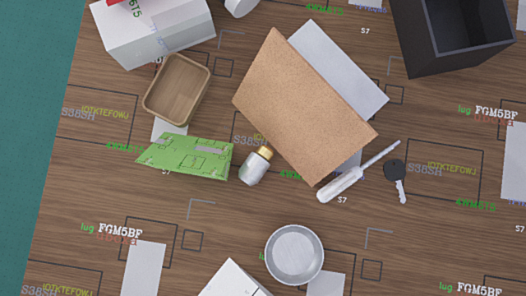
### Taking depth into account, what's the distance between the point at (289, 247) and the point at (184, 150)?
Approximately 155 millimeters.

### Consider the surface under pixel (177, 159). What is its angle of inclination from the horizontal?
Approximately 63 degrees.

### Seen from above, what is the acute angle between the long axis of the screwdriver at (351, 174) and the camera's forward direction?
Approximately 53 degrees.

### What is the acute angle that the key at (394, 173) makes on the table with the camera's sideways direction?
Approximately 77 degrees.

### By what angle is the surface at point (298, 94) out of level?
Approximately 61 degrees.

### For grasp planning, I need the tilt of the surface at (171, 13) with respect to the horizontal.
Approximately 0 degrees.

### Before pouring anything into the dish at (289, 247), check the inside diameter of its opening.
Approximately 60 millimeters.

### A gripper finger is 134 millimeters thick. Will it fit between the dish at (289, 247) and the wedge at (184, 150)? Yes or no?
No.

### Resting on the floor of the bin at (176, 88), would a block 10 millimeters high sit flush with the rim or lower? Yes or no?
Yes.

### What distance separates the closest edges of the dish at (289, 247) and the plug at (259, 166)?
Approximately 54 millimeters.

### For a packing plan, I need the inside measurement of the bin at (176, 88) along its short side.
Approximately 49 millimeters.

